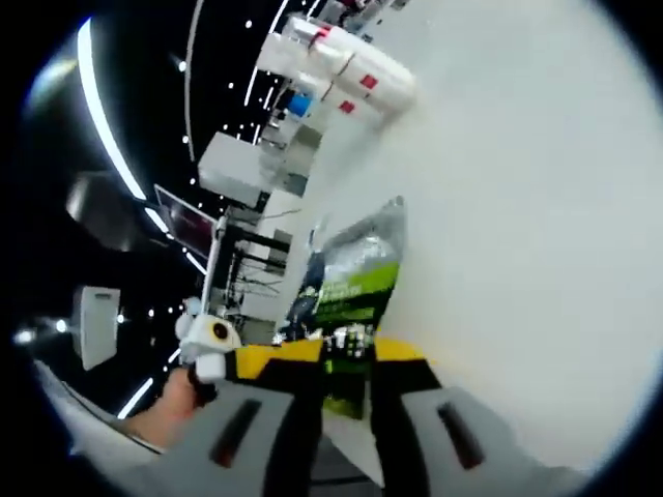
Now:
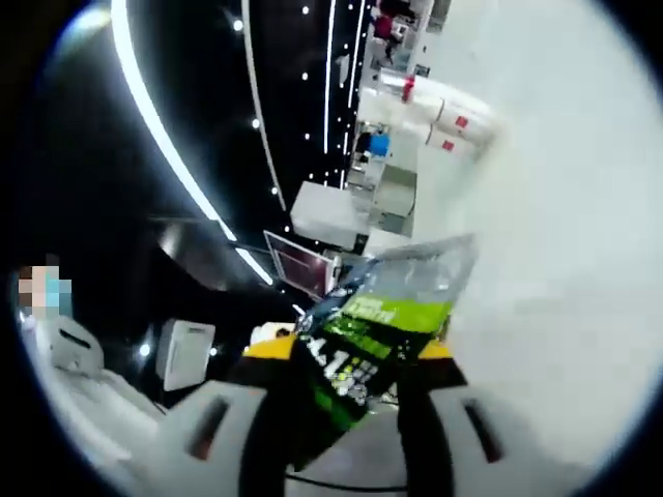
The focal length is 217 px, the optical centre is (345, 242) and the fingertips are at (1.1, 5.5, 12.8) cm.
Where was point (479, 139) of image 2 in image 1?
[387, 104]
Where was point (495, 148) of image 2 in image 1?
[405, 116]
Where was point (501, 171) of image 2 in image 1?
[403, 142]
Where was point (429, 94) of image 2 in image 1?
[341, 47]
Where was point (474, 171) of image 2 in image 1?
[377, 137]
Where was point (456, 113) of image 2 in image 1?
[364, 71]
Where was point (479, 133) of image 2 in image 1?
[388, 97]
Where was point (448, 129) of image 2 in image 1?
[351, 88]
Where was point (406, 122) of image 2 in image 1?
[305, 74]
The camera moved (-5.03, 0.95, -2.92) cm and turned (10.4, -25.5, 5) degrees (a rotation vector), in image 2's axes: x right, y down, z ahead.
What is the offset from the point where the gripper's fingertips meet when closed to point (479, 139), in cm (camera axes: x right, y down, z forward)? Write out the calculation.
In image 1: (387, 104)
Lens distortion: too large to triangulate
Depth by eye: about 21.7 cm
Right of the camera: about 17.2 cm
Down from the camera: about -13.3 cm
Offset = (right, down, depth) - fingertips = (17.2, -13.3, 21.7) - (1.1, 5.5, 12.8) = (16.1, -18.8, 8.9) cm
Between the fingers? no
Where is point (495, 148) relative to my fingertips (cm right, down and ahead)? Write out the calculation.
In image 1: (405, 116)
Lens distortion: too large to triangulate
Depth by eye: about 20.2 cm
Right of the camera: about 18.6 cm
Down from the camera: about -11.6 cm
Offset = (right, down, depth) - fingertips = (18.6, -11.6, 20.2) - (1.1, 5.5, 12.8) = (17.5, -17.1, 7.4) cm
Between the fingers? no
